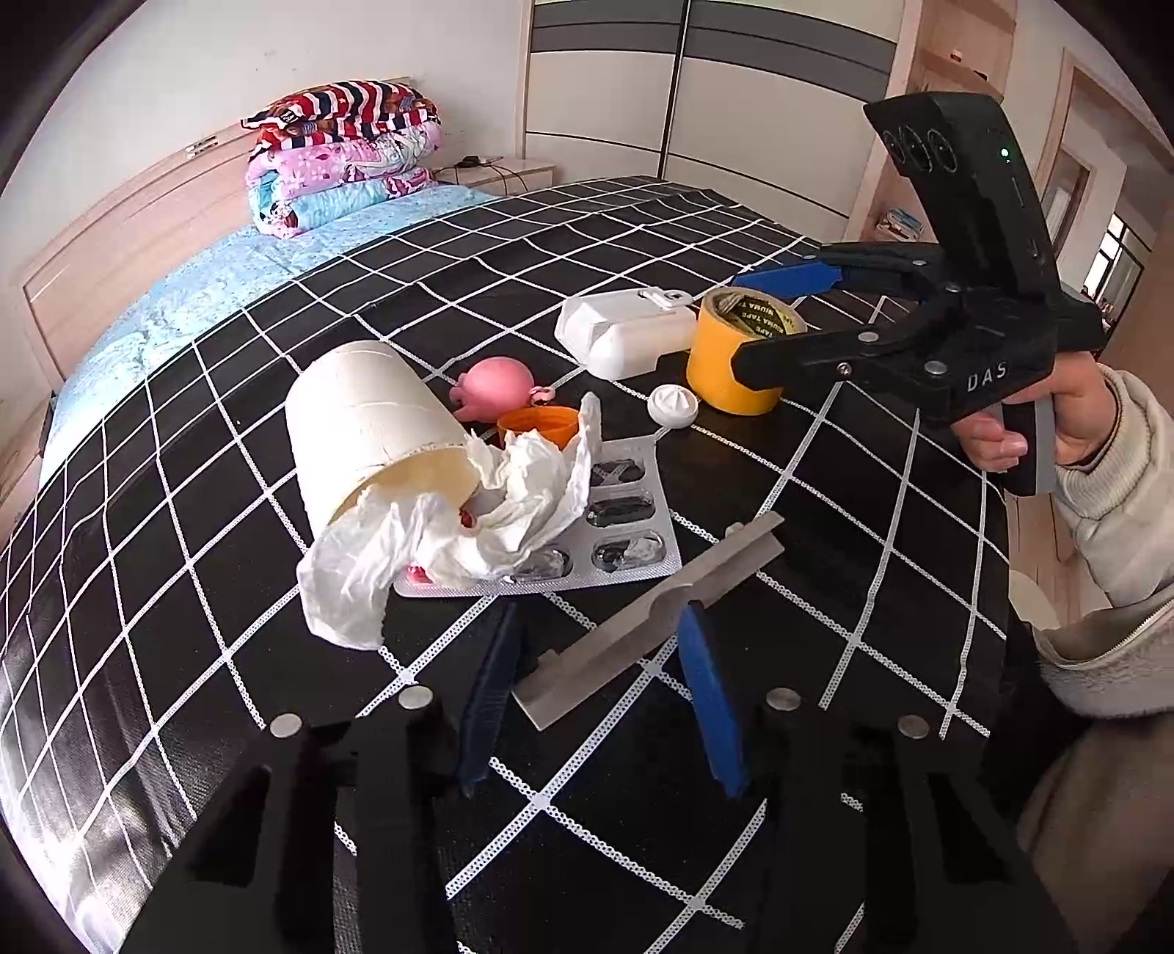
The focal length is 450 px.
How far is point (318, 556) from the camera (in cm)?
8.2
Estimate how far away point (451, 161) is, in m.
1.58
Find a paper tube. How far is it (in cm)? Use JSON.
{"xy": [366, 425], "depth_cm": 12.3}
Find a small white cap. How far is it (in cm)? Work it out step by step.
Position in the image: (672, 404)
Endpoints: (647, 406), (698, 406)
Size in the image = 698 - 647 = 51 px
Real size ~ 2.1 cm
Distance = focal length * real size / size in the image = 450 * 2.1 / 51 = 18.5 cm
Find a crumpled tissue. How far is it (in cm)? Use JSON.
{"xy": [472, 536], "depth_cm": 10.5}
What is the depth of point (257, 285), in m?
0.77
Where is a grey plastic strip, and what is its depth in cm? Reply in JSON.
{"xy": [660, 595], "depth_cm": 12.8}
